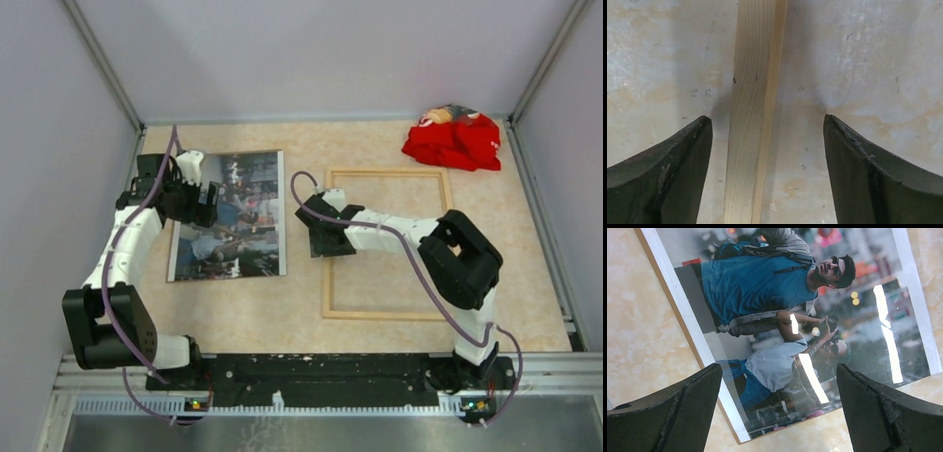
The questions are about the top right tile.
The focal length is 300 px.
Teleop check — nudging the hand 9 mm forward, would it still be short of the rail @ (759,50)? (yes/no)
Yes

